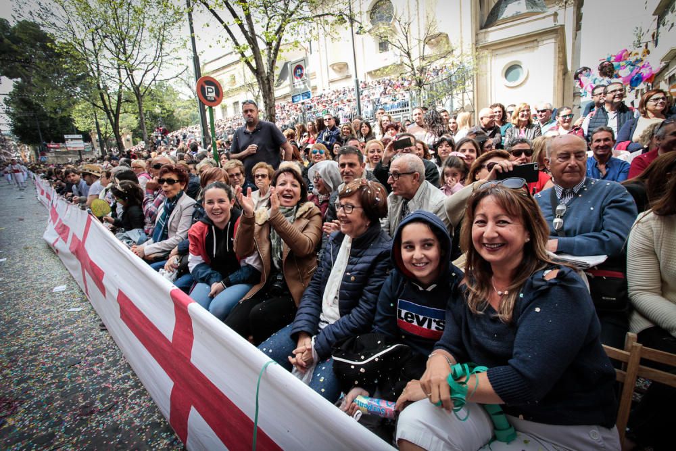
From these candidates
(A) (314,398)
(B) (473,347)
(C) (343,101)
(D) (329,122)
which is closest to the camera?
(A) (314,398)

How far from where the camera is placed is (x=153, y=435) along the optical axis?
2.12m

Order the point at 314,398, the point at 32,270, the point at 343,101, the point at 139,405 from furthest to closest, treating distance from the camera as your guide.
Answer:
the point at 343,101, the point at 32,270, the point at 139,405, the point at 314,398

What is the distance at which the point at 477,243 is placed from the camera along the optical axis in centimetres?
151

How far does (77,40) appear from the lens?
1800 cm

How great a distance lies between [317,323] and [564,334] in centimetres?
157

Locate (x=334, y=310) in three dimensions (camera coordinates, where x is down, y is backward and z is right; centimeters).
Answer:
(61, -232, -2)

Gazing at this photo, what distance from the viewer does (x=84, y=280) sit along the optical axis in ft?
13.9

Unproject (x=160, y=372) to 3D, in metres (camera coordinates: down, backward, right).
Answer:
(0.98, -2.16, -1.18)

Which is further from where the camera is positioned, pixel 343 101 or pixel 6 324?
pixel 343 101

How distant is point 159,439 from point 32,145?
59.1m

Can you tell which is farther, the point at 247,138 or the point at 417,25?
the point at 417,25

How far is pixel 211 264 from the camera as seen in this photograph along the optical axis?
3.34 m

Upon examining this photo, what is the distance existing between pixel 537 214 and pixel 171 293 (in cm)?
202

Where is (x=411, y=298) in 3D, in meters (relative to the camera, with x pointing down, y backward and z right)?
(0.41, -1.83, 0.41)

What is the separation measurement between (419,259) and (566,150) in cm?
158

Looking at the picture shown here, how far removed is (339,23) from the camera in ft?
33.4

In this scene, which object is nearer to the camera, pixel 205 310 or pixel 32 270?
pixel 205 310

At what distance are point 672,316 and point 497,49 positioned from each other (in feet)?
76.0

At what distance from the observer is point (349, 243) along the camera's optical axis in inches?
95.0

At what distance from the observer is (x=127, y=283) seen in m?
2.68

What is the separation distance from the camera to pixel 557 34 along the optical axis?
59.9 feet

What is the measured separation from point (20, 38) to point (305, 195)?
3102cm
